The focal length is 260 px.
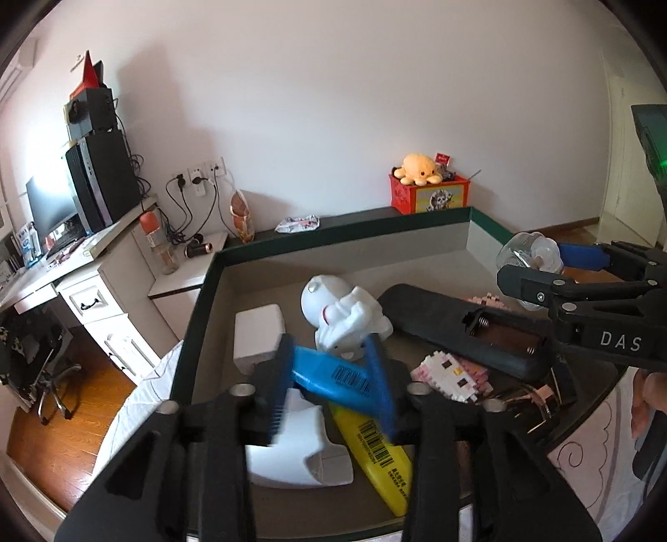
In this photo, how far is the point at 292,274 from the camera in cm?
25.6

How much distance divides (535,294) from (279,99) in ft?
3.61

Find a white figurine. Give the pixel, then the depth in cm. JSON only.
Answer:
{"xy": [346, 313], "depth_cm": 15.5}

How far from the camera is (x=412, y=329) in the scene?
0.561 feet

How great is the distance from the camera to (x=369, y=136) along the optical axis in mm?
1015

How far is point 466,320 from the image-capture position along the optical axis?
0.15 metres

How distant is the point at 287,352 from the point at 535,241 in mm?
173

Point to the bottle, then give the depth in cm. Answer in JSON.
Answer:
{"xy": [527, 254], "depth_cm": 13.5}

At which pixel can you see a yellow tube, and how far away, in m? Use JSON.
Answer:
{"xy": [375, 450], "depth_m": 0.112}

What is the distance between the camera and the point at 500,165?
45.68 inches

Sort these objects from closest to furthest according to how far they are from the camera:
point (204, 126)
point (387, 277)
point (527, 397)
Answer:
1. point (527, 397)
2. point (387, 277)
3. point (204, 126)

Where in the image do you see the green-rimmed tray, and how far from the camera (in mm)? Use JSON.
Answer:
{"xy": [346, 232], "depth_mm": 243}

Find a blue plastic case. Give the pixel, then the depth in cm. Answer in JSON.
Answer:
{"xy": [329, 377], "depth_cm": 13.5}

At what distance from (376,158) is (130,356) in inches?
53.81

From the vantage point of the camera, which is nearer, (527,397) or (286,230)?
(527,397)

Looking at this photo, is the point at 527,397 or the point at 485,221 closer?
the point at 527,397

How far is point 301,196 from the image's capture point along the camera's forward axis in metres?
1.12

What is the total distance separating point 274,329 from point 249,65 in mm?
1097

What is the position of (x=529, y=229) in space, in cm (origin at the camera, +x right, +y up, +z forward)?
(151.1, 33.7, 146.1)

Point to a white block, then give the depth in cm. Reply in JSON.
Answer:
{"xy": [259, 334], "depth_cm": 18.4}

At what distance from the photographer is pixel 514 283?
11.8 centimetres

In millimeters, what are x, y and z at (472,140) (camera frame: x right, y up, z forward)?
(767, 708, 1066)

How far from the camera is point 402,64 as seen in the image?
83.0 centimetres
